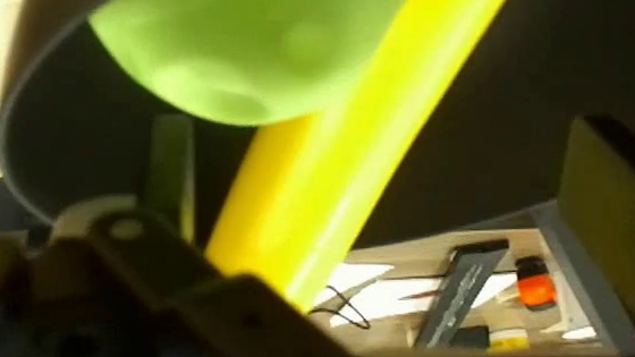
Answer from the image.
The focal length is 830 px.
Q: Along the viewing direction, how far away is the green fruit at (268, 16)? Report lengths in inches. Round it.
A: 6 in
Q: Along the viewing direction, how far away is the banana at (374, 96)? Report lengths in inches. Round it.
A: 7 in
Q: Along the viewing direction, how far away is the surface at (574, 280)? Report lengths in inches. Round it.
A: 44 in
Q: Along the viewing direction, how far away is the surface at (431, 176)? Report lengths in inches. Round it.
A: 10 in
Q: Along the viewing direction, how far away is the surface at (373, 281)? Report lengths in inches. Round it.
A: 50 in
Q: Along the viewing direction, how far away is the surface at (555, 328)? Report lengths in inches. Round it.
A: 68 in
